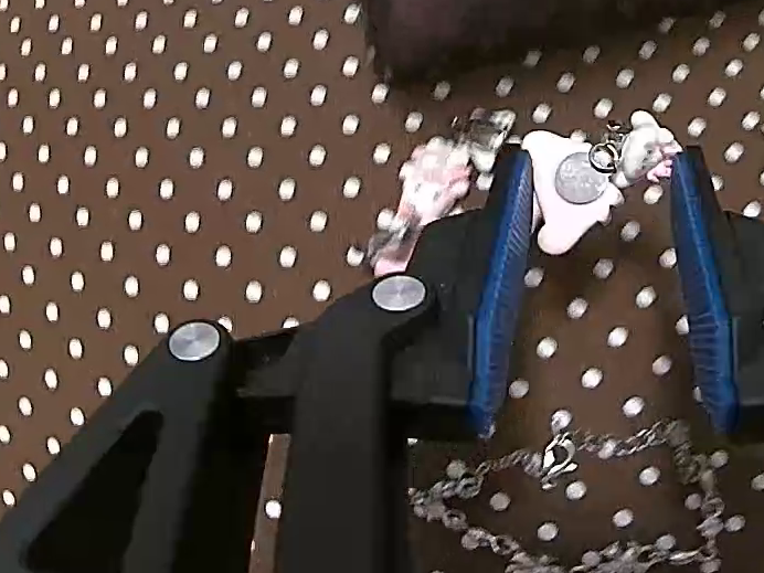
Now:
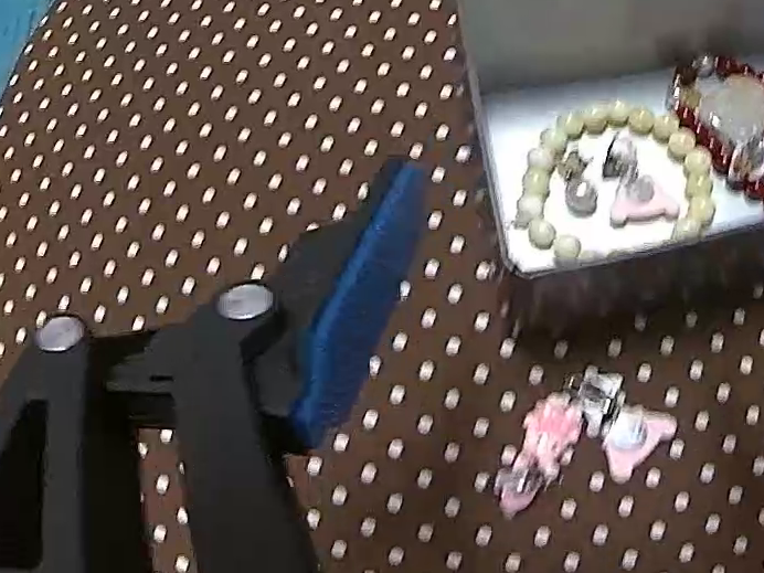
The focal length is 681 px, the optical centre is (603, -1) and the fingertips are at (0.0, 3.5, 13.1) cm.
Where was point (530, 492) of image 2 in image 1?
[408, 249]
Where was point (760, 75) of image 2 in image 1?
out of view
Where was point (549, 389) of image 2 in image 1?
[429, 134]
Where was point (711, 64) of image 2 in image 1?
out of view
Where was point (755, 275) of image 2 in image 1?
[661, 9]
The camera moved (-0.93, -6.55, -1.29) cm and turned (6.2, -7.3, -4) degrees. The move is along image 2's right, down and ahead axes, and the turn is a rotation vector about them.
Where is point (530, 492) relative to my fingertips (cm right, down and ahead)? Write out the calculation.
In image 1: (408, 249)
Lens distortion: too large to triangulate
Depth by eye ≈ 15.0 cm
Right of the camera ≈ -2.0 cm
Down from the camera ≈ 13.5 cm
From the fingertips = (right, down, depth) − fingertips = (-2.0, 13.5, 15.0) − (0.0, 3.5, 13.1) = (-2.0, 10.0, 1.9) cm
Between the fingers? no
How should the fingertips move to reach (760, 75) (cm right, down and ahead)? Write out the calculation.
In image 1: out of view, so can't triangulate
Depth by eye ≈ 25.7 cm
Right of the camera ≈ 6.1 cm
Down from the camera ≈ 3.0 cm
From the fingertips = (right, down, depth) − fingertips = (6.1, 3.0, 25.7) − (0.0, 3.5, 13.1) = (6.1, -0.5, 12.6) cm
Between the fingers? no
